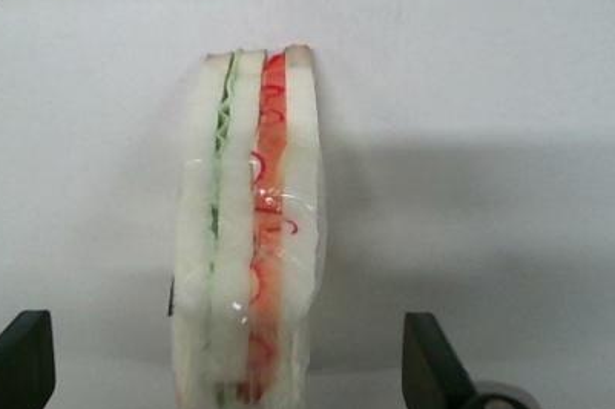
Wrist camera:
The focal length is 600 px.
Along the gripper frame's vertical axis, how far is the tray at pixel (548, 140) from where the gripper points? In centimeters, please. Use a full sentence.
The up/down move of the end effector in its own frame that lines it up with the tray at pixel (548, 140) is 3.1 centimeters up.

Teleop check — nudging the hand 4 centimeters forward, would it still be short of the tray at pixel (548, 140)?
Yes

Where is the tray at pixel (548, 140) left-right relative to the gripper fingers, and how far? In centimeters, please. Use a full sentence.
Compared with the fingertips, the tray at pixel (548, 140) sits off to the side by 13.3 centimeters right.

